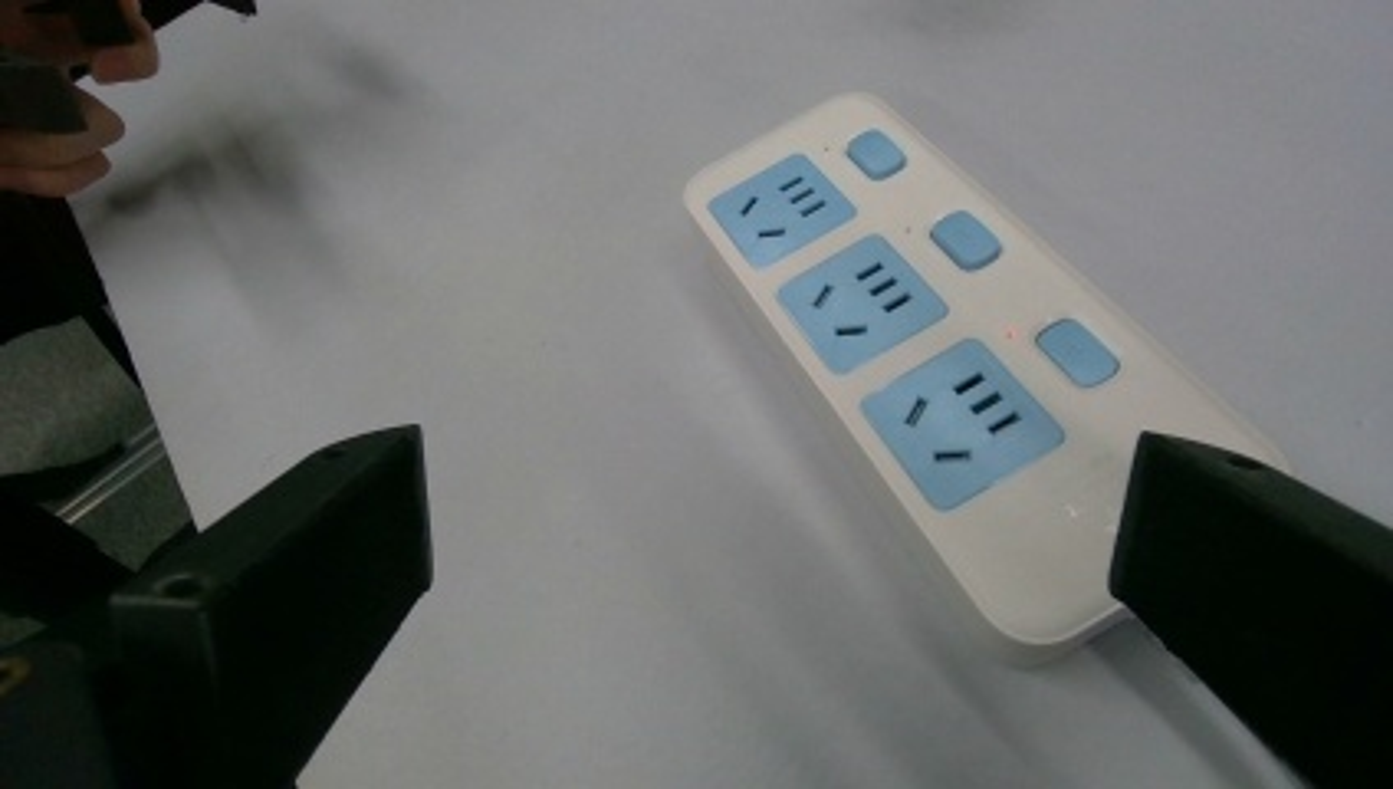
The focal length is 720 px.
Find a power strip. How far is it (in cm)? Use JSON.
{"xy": [993, 386], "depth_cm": 16.6}
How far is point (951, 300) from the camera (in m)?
0.18
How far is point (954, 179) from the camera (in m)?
0.20
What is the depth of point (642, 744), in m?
0.18
